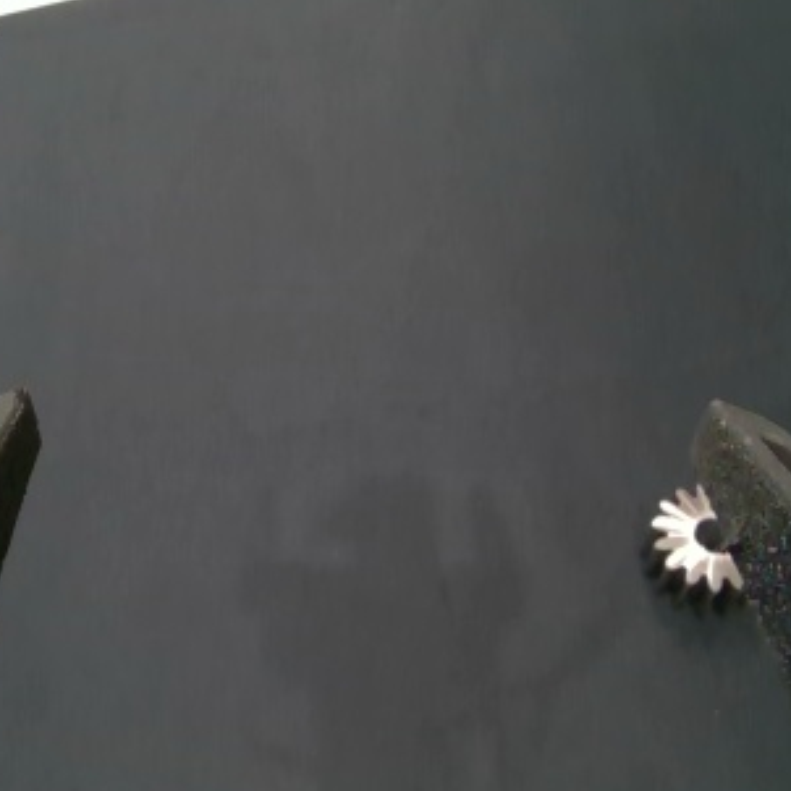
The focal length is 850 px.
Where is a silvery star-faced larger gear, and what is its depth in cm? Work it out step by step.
Position in the image: (690, 525)
Opposite edges: (673, 501), (708, 588)
Apparent size = √((708 - 673)² + (588 - 501)²) = 94 px
Real size ≈ 4.1 cm
Depth = focal length · real size / apparent size = 850 · 4.1 / 94 = 37.1 cm
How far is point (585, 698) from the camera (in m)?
0.37
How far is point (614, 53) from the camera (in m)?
0.56
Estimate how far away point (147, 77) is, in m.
0.63
